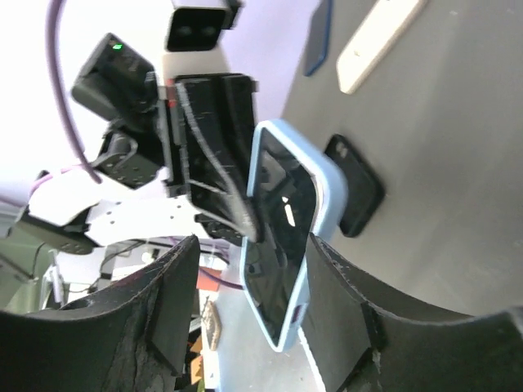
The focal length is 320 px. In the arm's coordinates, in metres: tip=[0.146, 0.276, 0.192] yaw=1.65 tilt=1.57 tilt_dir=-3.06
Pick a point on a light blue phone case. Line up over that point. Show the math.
Light blue phone case: pixel (331, 180)
Spot straight below the gripper: (515, 299)
Error right in the image ≈ 0.035 m (measured in the arm's xy plane; from this camera angle, the point appears left of the landing spot)
Error up in the image ≈ 0.017 m
Image right, in the arm's axes = (cos(yaw), sin(yaw)) = (cos(1.65), sin(1.65)) = (-0.079, 0.997)
Image up, in the arm's axes = (-sin(yaw), cos(yaw)) = (-0.997, -0.079)
Move = error right × image right + error up × image up = 0.035 × (-0.079, 0.997) + 0.017 × (-0.997, -0.079) = (-0.020, 0.034) m
New position = tip + move = (0.146, 0.276) + (-0.020, 0.034) = (0.126, 0.310) m
Distance to move = √((-0.020)² + 0.034²) = 0.039 m
Lined up to begin with (within 0.02 m)? 0.039 ≥ 0.02, so no
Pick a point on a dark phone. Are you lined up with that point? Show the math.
Dark phone: pixel (365, 188)
Spot straight below the gripper: (515, 299)
Error right in the image ≈ -0.086 m
Error up in the image ≈ 0.164 m
Image right, in the arm's axes = (cos(yaw), sin(yaw)) = (cos(1.65), sin(1.65)) = (-0.079, 0.997)
Image up, in the arm's axes = (-sin(yaw), cos(yaw)) = (-0.997, -0.079)
Move = error right × image right + error up × image up = -0.086 × (-0.079, 0.997) + 0.164 × (-0.997, -0.079) = (-0.157, -0.099) m
New position = tip + move = (0.146, 0.276) + (-0.157, -0.099) = (-0.011, 0.177) m
Distance to move = √((-0.157)² + (-0.099)²) = 0.186 m
Lined up (within 0.02 m)? 0.186 ≥ 0.02, so no
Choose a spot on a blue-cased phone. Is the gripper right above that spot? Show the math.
Blue-cased phone: pixel (297, 187)
Spot straight below the gripper: (515, 299)
Error right in the image ≈ 0.014 m (measured in the arm's xy plane; from this camera angle, the point appears left of the landing spot)
Error up in the image ≈ 0.029 m
Image right, in the arm's axes = (cos(yaw), sin(yaw)) = (cos(1.65), sin(1.65)) = (-0.079, 0.997)
Image up, in the arm's axes = (-sin(yaw), cos(yaw)) = (-0.997, -0.079)
Move = error right × image right + error up × image up = 0.014 × (-0.079, 0.997) + 0.029 × (-0.997, -0.079) = (-0.030, 0.012) m
New position = tip + move = (0.146, 0.276) + (-0.030, 0.012) = (0.116, 0.288) m
Distance to move = √((-0.030)² + 0.012²) = 0.032 m
Lined up (within 0.02 m)? 0.032 ≥ 0.02, so no
